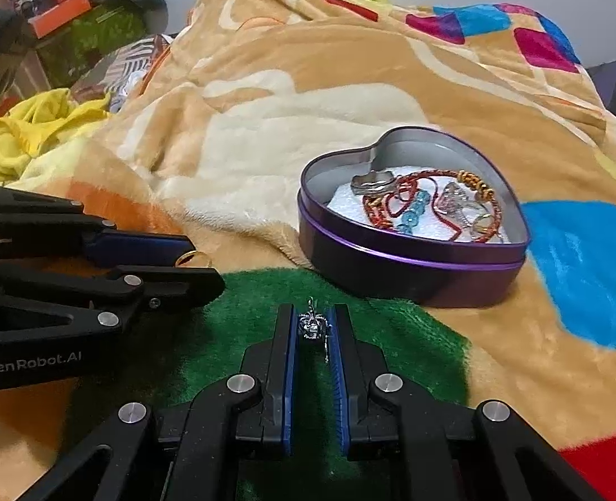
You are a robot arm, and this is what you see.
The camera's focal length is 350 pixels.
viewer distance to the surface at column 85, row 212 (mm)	176
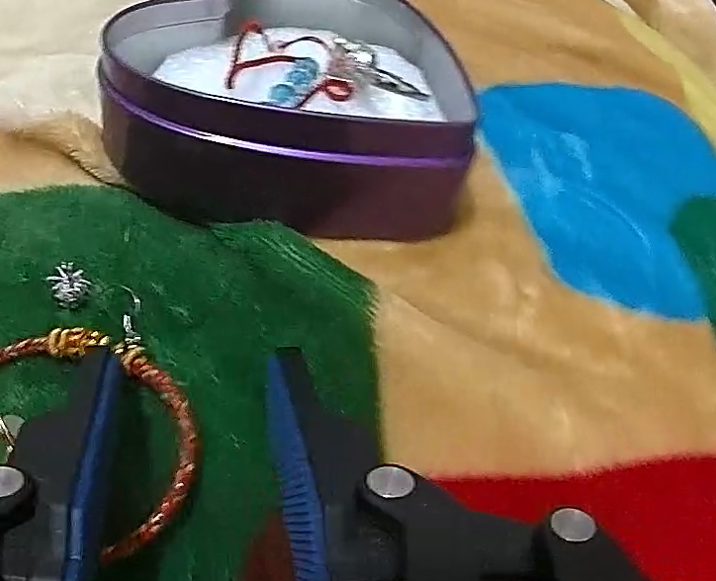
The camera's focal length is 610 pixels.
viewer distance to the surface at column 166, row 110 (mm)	132
